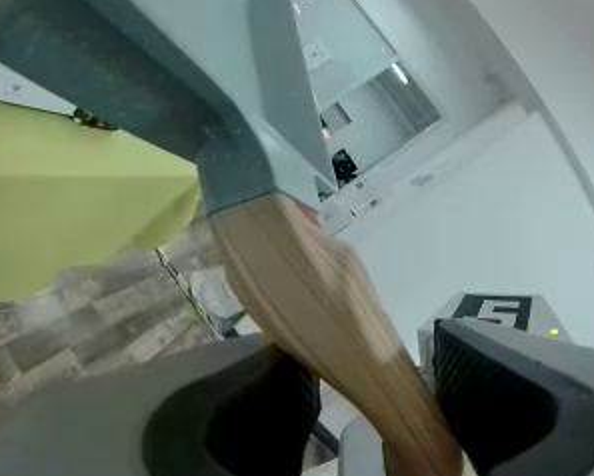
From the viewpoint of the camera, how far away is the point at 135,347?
122.7cm

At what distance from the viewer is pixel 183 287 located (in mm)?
1719

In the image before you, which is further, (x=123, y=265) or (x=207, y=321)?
(x=207, y=321)

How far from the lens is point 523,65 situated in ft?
3.62

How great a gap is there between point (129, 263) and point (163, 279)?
19.9 cm

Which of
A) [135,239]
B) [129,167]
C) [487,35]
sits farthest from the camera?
[487,35]

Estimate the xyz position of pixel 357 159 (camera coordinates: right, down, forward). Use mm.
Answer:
(1102, -1481, 5449)

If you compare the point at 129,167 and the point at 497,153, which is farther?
the point at 497,153

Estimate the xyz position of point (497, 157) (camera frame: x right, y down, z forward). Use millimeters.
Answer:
(1006, -390, 1266)

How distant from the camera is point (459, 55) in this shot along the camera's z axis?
2749 millimetres

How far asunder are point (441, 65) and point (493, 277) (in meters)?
2.74

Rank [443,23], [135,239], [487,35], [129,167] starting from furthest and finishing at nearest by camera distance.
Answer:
1. [443,23]
2. [487,35]
3. [135,239]
4. [129,167]

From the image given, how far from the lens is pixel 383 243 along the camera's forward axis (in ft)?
4.77

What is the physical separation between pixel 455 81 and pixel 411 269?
271.4 cm

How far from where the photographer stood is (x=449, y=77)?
2.85 meters

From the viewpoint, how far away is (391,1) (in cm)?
276.4

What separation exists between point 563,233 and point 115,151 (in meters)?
1.96

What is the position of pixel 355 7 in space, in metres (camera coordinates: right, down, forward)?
(0.580, -2.766, 2.922)

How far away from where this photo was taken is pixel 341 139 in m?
5.41

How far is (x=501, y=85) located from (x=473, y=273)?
2675 millimetres

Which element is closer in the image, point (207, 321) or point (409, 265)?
point (409, 265)

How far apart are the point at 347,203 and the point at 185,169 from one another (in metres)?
1.91

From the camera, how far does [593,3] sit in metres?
0.89
